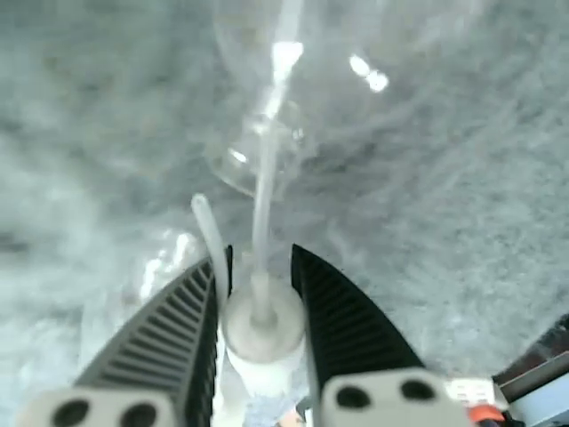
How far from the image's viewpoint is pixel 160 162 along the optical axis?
0.438 ft

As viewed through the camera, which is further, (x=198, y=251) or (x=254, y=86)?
(x=198, y=251)

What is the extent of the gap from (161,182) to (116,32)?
4.7cm

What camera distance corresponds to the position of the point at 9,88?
0.388ft

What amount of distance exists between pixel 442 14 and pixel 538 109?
4.8 centimetres

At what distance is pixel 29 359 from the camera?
18.1 centimetres

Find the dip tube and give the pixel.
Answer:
(263, 201)

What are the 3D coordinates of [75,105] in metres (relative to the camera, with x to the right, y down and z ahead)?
(-0.063, -0.033, 0.123)

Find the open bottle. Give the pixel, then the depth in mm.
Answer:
[268, 141], 131 mm

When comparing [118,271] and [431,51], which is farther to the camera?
[118,271]

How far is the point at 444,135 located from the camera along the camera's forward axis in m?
0.133

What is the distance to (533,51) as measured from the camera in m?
0.121

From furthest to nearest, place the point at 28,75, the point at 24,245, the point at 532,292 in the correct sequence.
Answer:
the point at 532,292, the point at 24,245, the point at 28,75

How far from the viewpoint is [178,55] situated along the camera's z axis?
118 millimetres

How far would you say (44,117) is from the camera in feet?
0.405

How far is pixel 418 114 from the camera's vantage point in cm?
12.9

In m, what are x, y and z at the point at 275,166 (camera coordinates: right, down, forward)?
(-0.003, -0.016, 0.136)

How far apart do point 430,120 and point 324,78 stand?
38 millimetres

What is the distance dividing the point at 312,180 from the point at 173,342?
0.072 metres
